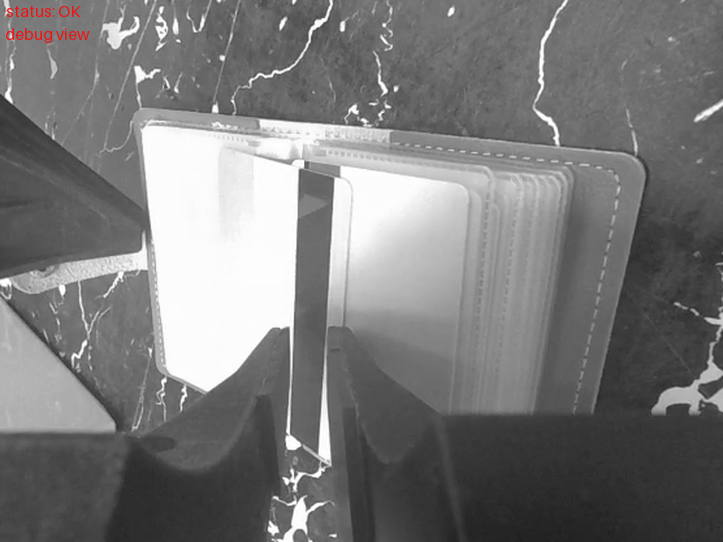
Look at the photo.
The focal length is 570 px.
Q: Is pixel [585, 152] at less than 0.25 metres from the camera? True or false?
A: true
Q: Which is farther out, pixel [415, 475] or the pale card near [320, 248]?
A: the pale card near [320, 248]
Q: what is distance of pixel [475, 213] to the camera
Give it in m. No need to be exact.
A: 0.12 metres
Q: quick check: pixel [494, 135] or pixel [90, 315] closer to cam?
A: pixel [494, 135]
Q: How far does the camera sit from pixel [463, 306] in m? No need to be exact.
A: 0.13 metres
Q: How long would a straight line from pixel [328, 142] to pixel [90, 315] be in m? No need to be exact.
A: 0.17 metres
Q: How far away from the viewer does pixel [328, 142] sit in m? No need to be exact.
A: 0.15 metres
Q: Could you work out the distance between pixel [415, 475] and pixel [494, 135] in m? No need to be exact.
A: 0.10 metres
